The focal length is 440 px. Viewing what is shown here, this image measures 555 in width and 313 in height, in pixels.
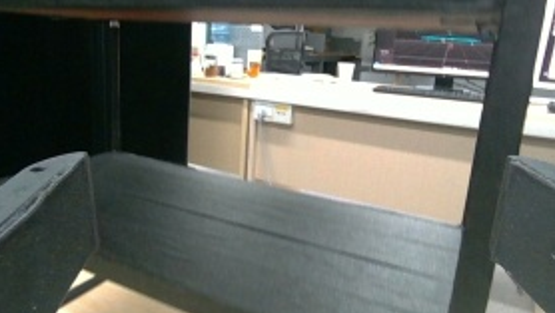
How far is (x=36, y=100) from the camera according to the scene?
1.296 meters

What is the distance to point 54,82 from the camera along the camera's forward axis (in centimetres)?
135.3

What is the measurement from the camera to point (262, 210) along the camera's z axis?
31.9cm

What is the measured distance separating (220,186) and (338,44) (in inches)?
241.10

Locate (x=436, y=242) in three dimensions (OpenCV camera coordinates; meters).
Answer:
(0.101, 0.054, 0.285)

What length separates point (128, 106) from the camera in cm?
145.9

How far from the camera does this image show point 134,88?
1460mm

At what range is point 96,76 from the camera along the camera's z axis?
1476 millimetres

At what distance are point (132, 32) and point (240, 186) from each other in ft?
4.017

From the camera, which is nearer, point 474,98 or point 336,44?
point 474,98

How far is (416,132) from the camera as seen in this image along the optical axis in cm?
144.7

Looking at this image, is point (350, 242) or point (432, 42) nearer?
point (350, 242)

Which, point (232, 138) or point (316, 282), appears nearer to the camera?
point (316, 282)

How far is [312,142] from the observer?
1.647 m

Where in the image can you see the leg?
[498, 150]

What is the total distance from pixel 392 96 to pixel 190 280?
1422mm

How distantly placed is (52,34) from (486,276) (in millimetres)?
1474

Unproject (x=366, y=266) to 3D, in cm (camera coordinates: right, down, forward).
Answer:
(5.0, 6.2, 25.0)
